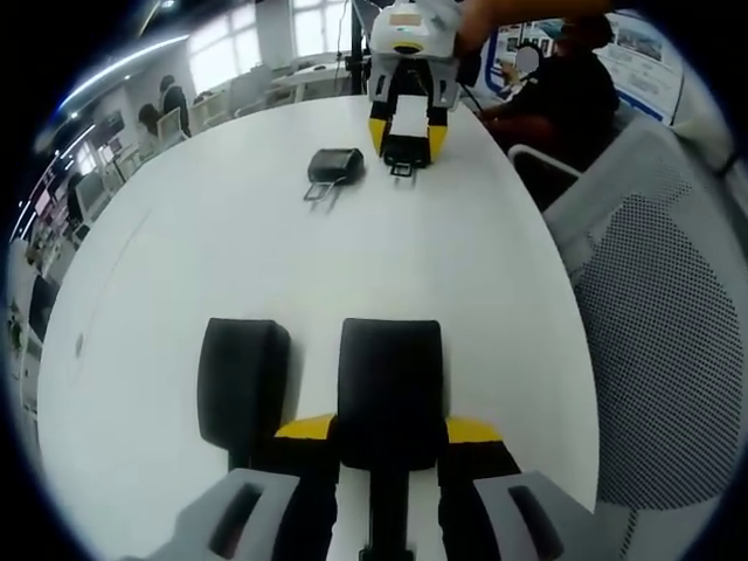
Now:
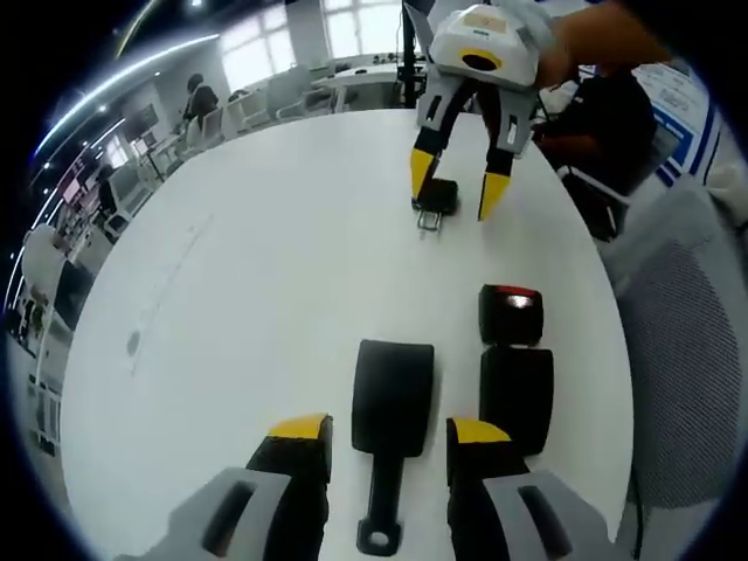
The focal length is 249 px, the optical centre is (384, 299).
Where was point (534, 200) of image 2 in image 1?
[460, 163]
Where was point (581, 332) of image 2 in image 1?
[509, 299]
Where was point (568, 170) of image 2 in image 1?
[521, 148]
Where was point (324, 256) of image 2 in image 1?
[217, 236]
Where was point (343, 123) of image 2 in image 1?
[280, 114]
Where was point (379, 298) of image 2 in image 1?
[253, 270]
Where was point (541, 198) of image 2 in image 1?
[470, 160]
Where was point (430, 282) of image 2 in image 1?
[309, 249]
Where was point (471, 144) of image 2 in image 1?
[401, 119]
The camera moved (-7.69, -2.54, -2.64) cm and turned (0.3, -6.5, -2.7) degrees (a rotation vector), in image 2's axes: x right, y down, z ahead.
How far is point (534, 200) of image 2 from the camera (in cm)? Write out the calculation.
Match in image 1: (460, 163)
Lens distortion: too large to triangulate
Depth: about 27.9 cm
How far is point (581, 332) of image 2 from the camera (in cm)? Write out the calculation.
Match in image 1: (509, 299)
Lens distortion: too large to triangulate
Depth: about 17.8 cm
